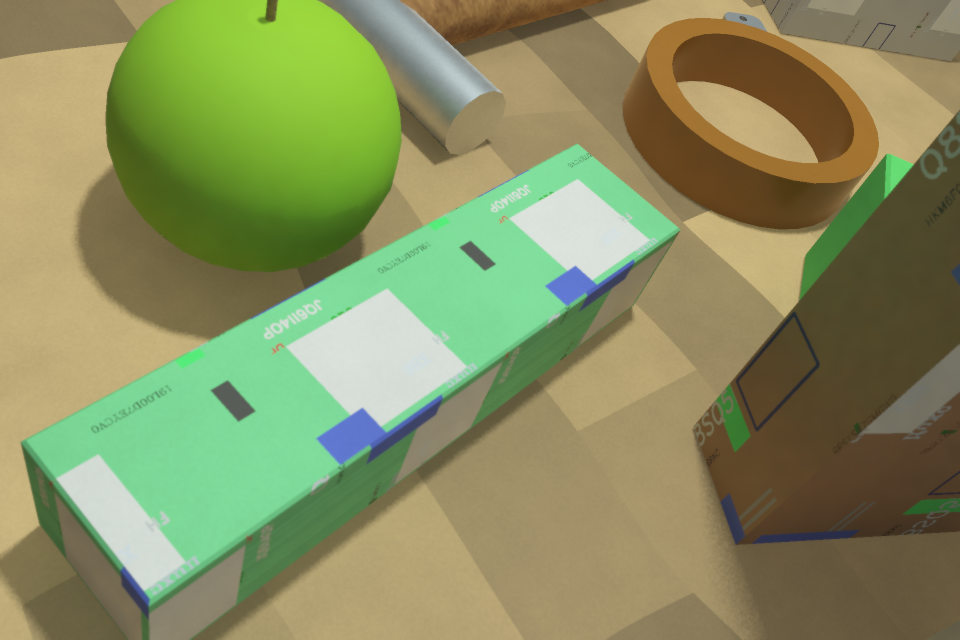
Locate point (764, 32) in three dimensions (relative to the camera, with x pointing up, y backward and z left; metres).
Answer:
(0.121, -0.382, -0.119)

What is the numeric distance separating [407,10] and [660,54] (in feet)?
0.327

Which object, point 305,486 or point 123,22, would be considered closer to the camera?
point 305,486

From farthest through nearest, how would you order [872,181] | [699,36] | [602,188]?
1. [699,36]
2. [872,181]
3. [602,188]

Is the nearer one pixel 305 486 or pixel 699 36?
pixel 305 486

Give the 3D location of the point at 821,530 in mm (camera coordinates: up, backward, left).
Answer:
(-58, -250, -94)

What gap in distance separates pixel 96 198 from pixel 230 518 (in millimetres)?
131

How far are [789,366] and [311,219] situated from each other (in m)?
0.125

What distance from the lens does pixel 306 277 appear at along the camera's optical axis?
266 millimetres

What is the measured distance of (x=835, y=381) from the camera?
8.32 inches

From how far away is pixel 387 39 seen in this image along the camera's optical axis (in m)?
0.312

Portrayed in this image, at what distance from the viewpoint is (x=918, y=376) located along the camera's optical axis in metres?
0.188

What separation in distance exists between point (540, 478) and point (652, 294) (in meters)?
0.086

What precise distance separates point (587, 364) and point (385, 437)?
9.5 cm

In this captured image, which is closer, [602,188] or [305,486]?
[305,486]

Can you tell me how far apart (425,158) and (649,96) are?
0.090m

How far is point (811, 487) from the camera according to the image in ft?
0.735

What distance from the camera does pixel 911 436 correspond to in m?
0.210

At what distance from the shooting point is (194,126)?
0.688 feet

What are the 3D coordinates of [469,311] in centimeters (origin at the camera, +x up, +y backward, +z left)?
(0.2, -22.5, 0.3)

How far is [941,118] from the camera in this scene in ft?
1.400

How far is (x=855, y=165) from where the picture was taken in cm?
33.7

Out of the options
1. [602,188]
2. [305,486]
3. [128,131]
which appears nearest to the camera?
[305,486]
